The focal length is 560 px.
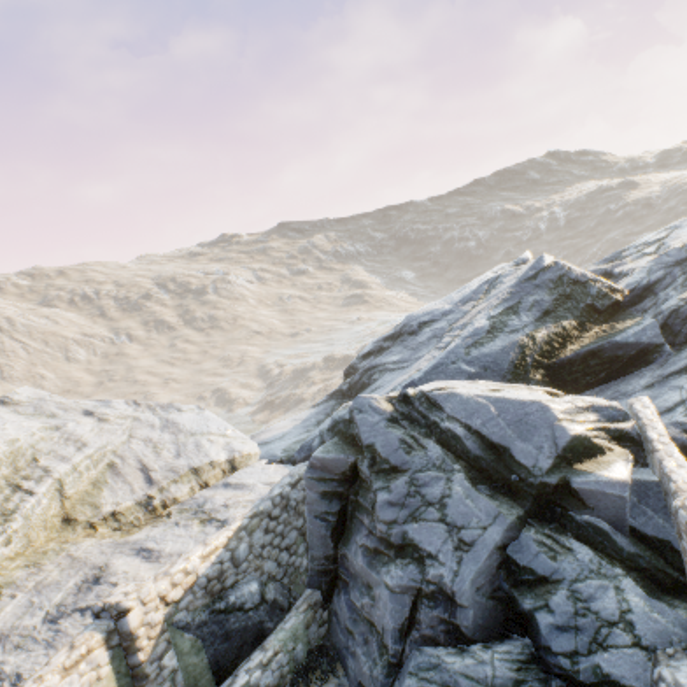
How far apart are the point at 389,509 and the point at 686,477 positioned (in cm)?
497

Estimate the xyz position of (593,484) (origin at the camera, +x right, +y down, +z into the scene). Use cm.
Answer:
(429, 242, 913)

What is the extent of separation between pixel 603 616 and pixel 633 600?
535 mm

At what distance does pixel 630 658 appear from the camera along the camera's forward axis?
7.55 m

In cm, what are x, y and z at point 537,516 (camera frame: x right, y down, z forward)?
(346, 306, 963)

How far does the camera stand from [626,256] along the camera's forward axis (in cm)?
2128

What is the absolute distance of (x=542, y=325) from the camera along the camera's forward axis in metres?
15.5

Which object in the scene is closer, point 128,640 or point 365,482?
point 128,640

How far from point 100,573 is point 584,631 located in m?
9.79

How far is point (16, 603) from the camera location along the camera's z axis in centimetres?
1237

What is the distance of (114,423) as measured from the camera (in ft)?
66.5

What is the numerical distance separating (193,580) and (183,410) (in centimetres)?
1125

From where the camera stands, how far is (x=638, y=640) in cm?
768

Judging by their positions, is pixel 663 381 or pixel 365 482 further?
pixel 663 381

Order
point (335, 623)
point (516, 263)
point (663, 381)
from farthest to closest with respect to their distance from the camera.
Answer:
point (516, 263), point (663, 381), point (335, 623)

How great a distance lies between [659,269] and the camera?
17380 millimetres

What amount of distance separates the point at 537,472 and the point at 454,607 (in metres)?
2.64

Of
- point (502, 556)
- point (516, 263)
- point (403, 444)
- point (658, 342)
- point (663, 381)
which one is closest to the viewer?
point (502, 556)

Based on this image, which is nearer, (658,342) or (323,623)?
(323,623)

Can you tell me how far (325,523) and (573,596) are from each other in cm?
556

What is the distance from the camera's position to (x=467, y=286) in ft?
68.7

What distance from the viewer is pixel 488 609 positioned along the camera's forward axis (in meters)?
8.81

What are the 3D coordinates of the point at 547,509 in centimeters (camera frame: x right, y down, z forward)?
(367, 296, 966)
